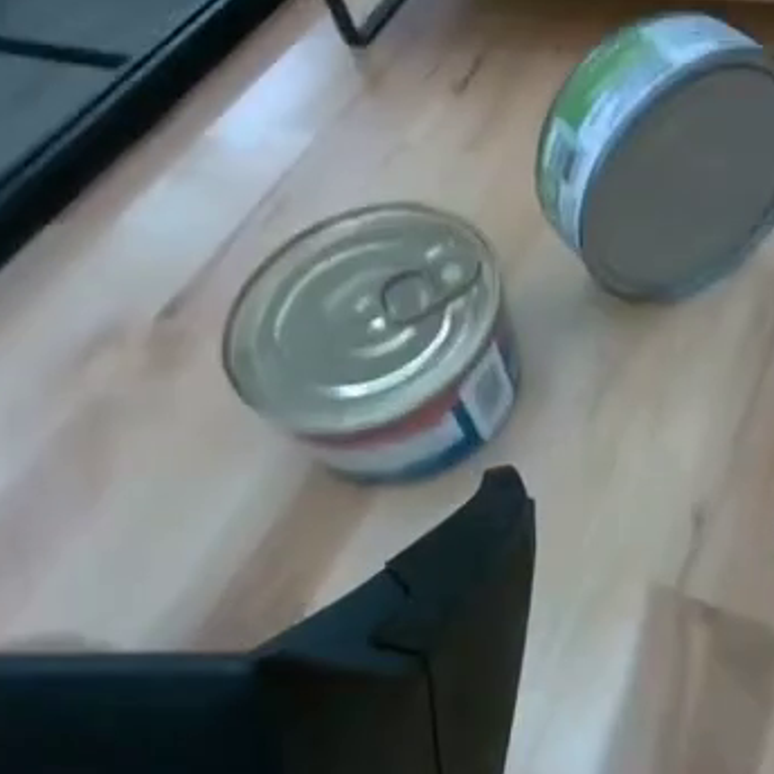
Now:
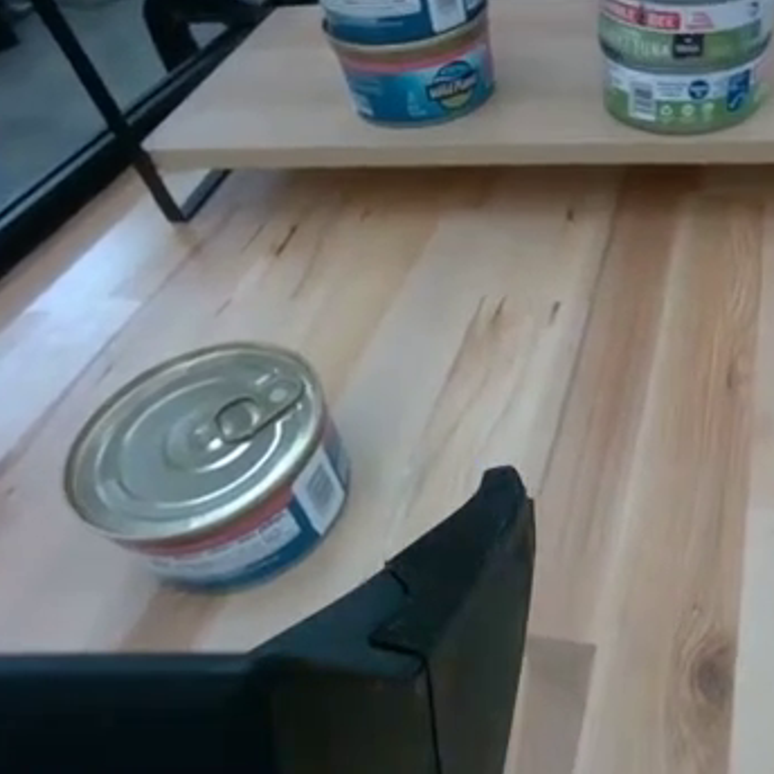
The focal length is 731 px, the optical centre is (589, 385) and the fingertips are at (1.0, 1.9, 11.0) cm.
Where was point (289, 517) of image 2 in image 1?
[452, 421]
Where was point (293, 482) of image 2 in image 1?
[460, 384]
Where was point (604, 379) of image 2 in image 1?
out of view
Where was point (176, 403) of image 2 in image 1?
[340, 268]
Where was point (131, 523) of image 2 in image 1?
[285, 405]
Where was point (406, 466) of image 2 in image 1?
[583, 378]
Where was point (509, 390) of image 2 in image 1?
[715, 297]
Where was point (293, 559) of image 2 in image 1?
[453, 464]
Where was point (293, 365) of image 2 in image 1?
[470, 239]
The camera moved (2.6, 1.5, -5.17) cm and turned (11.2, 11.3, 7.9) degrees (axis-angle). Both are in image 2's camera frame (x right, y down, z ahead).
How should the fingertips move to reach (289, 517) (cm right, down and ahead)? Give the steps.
Match in image 1: (452, 421)
Lens distortion: small
Without the rotation = (452, 421) rotated by (-11.2, -11.3, -7.9) degrees = (305, 605)
Shift in y = 605 - 517 = 88 px
Pixels from centre = 605 - 385 = 220 px
Depth = (focal length * move down - pixels from centre * move ahead) / shift = (731 * 1.5 - 220 * (-5.17)) / 88 = (1096.5 - (-1137.4)) / 88 = 2233.9 / 88 = 25.4 cm
Right of the camera = (x - centre x) * depth / focal length = (289 - 589) * 25.4 / 731 = -10.4 cm
Down from the camera = (y - centre y) * depth / focal length = (517 - 385) * 25.4 / 731 = 4.6 cm
From the fingertips = (right, down, depth) - fingertips = (-10.4, 4.6, 25.4) - (1.0, 1.9, 11.0) = (-11.4, 2.7, 14.4) cm
If I closed now, would that point be between the fingertips? no
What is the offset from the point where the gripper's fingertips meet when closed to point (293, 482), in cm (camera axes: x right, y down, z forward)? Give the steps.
Match in image 1: (460, 384)
Lens distortion: small
Without the rotation = (460, 384) rotated by (-11.2, -11.3, -7.9) degrees = (311, 563)
Shift in y = 563 - 482 = 81 px
Pixels from centre = 563 - 385 = 178 px
Depth = (focal length * move down - pixels from centre * move ahead) / shift = (731 * 1.5 - 178 * (-5.17)) / 81 = (1096.5 - (-920.26)) / 81 = 2016.76 / 81 = 24.9 cm
Right of the camera = (x - centre x) * depth / focal length = (293 - 589) * 24.9 / 731 = -10.1 cm
Down from the camera = (y - centre y) * depth / focal length = (482 - 385) * 24.9 / 731 = 3.3 cm
From the fingertips = (right, down, depth) - fingertips = (-10.1, 3.3, 24.9) - (1.0, 1.9, 11.0) = (-11.1, 1.4, 13.9) cm
If I closed now, would that point be between the fingertips? no
